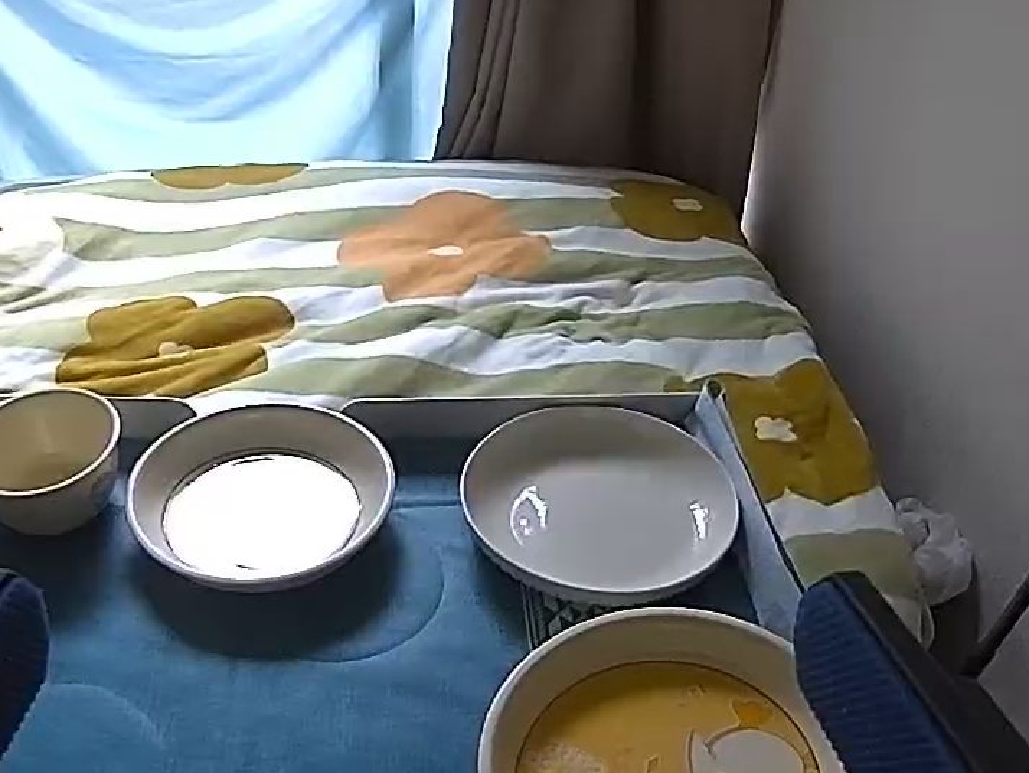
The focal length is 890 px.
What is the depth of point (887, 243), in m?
1.088
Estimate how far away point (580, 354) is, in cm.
107.1
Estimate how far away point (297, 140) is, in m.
1.779
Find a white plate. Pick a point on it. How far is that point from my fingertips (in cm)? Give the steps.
Where the fingertips would meet: pixel (425, 574), depth ≈ 12.9 cm
White plate: pixel (603, 506), depth ≈ 58.8 cm
Ahead = object depth - fingertip depth = 58.8 - 12.9 = 45.9 cm
Right of the fingertips ≈ 12.5 cm
Down from the fingertips ≈ 8.4 cm
Straight-line distance = sqrt(ahead^2 + right^2 + down^2) = sqrt(45.9^2 + 12.5^2 + 8.4^2) = 48.3 cm
